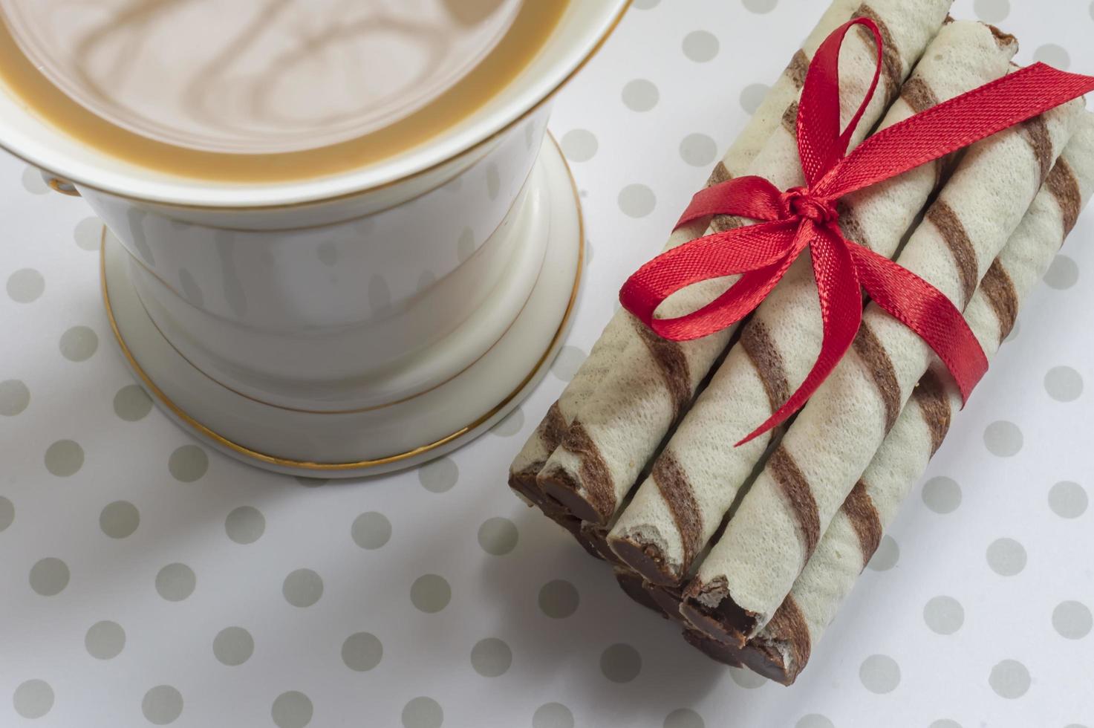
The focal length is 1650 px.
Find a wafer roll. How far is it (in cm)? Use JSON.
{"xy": [784, 336], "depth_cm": 29.3}
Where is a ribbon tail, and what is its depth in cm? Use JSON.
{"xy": [832, 318], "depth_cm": 28.6}
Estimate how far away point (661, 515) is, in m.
0.283
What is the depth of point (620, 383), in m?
0.292
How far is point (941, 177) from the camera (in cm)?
30.7
